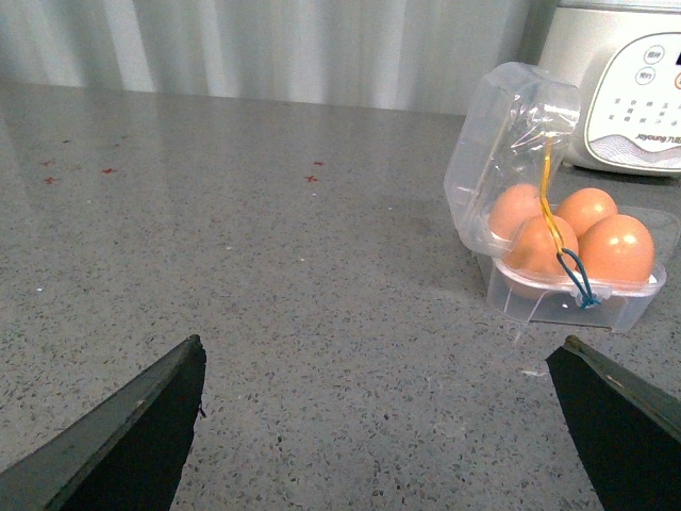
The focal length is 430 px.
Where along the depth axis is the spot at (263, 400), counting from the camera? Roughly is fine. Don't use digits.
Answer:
Two hundred seven millimetres
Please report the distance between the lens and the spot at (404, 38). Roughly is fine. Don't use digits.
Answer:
Six hundred eighty-six millimetres
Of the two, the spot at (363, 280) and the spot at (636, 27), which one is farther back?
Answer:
The spot at (636, 27)
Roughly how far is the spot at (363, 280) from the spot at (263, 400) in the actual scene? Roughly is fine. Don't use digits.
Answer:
One hundred eighteen millimetres
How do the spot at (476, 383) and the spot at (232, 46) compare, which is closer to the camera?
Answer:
The spot at (476, 383)
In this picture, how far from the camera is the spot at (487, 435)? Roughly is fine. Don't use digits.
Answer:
One hundred ninety-seven millimetres
